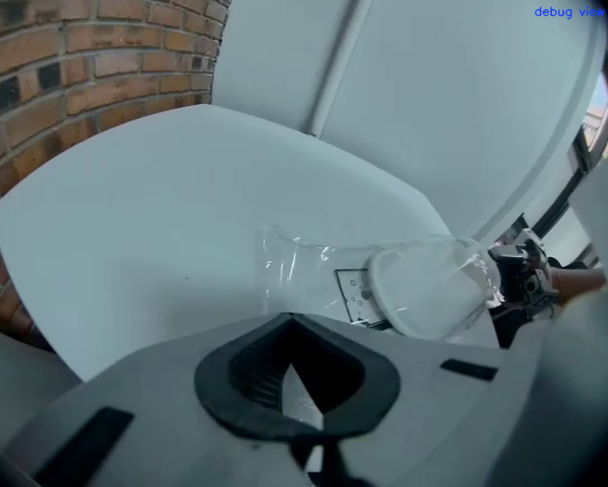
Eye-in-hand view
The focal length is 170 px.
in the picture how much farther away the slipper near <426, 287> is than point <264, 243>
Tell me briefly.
Taking point <264, 243> as the reference, the slipper near <426, 287> is farther away by 50 mm.
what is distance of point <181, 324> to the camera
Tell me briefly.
The distance from the camera to point <181, 324> is 80 mm.
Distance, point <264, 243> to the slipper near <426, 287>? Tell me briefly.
The real-world distance between point <264, 243> and the slipper near <426, 287> is approximately 206 mm.
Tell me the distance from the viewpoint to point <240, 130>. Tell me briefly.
In camera coordinates, point <240, 130> has a depth of 303 mm.
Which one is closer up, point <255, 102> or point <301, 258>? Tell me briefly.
Looking at point <255, 102> and point <301, 258>, the camera sits closer to point <301, 258>.
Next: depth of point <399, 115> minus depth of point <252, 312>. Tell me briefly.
The distance from the camera to point <399, 115> exceeds that to point <252, 312> by 313 mm.
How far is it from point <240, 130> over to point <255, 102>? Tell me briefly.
Going straight from point <240, 130> to point <255, 102> covers 272 mm.
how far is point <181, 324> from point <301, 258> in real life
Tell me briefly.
The estimated distance from point <181, 324> to point <301, 258> is 102 mm.
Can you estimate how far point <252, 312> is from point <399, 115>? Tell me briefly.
Measured in 3D, the distance from point <399, 115> to point <252, 312> is 637 mm.
